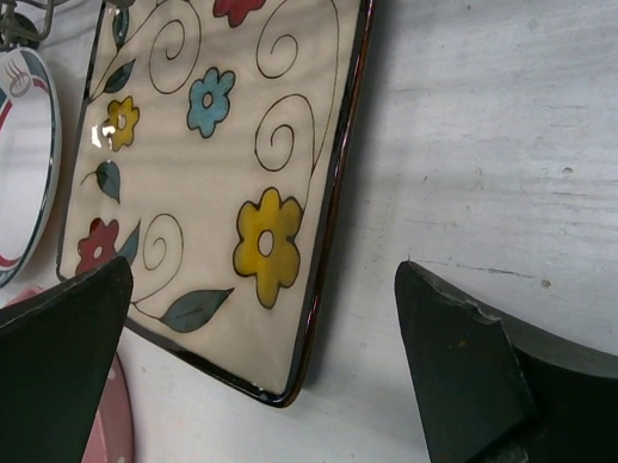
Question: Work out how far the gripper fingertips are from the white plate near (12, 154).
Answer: 36.2 centimetres.

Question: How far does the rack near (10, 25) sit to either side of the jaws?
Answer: Left by 19.7 centimetres.

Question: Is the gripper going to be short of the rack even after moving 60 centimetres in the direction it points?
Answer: No.

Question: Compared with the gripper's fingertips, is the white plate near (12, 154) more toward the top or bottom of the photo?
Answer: Top.

